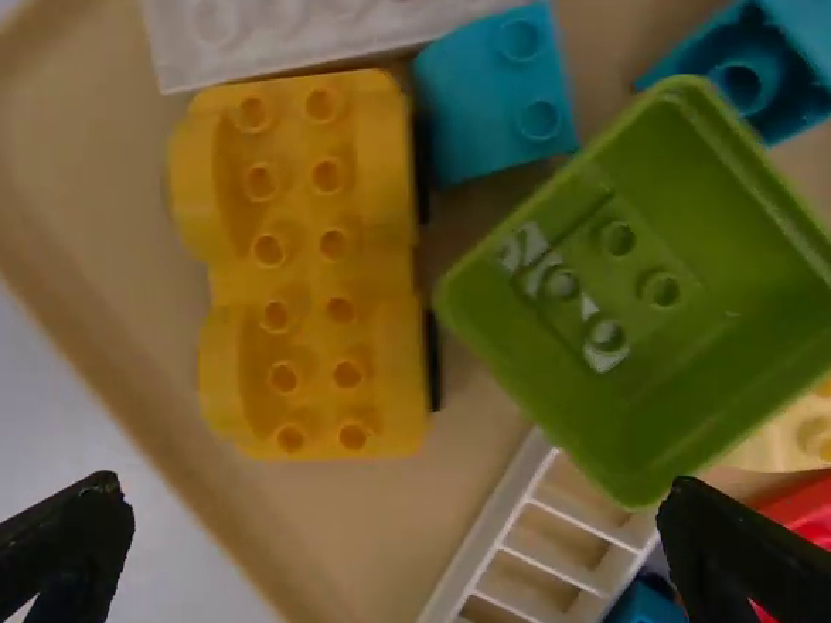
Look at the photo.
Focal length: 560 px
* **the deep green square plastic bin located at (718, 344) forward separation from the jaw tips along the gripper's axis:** 0.04 m
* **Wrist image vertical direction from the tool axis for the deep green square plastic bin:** Up
